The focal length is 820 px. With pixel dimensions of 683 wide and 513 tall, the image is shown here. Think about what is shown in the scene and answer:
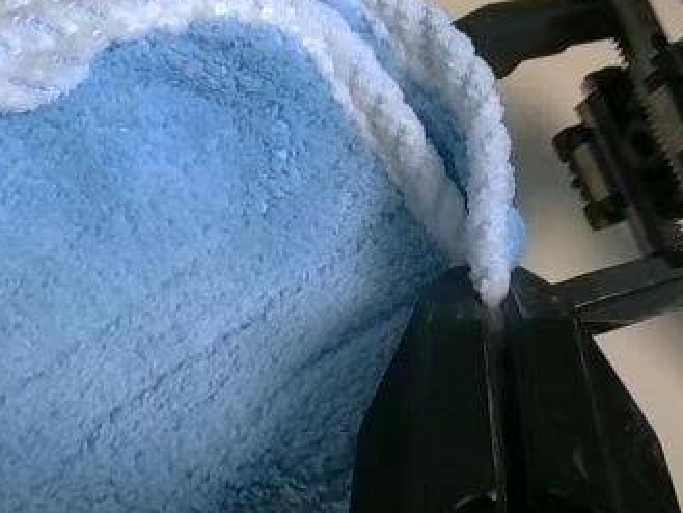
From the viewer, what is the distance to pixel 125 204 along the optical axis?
128 millimetres

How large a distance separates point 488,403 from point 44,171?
0.08 m

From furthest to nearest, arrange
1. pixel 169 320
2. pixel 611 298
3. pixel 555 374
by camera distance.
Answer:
pixel 611 298
pixel 169 320
pixel 555 374

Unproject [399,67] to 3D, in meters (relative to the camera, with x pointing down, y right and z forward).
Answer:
(-0.030, 0.009, 0.127)

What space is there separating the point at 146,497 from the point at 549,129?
345 mm

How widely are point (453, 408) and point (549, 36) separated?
0.20m

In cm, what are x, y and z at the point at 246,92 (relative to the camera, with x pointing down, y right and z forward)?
(-2.6, -1.5, 12.8)

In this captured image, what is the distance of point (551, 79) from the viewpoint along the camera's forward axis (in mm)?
447

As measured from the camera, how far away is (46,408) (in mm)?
121

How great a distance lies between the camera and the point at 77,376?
0.403 feet

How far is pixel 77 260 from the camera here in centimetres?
12.6

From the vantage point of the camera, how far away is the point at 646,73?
0.784 feet

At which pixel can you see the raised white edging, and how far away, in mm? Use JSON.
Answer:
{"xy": [366, 38], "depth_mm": 128}

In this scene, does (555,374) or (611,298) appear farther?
(611,298)

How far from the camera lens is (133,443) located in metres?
0.12

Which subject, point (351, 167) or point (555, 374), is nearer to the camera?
point (555, 374)

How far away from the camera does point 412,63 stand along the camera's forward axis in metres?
0.13

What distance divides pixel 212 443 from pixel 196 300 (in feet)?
0.07
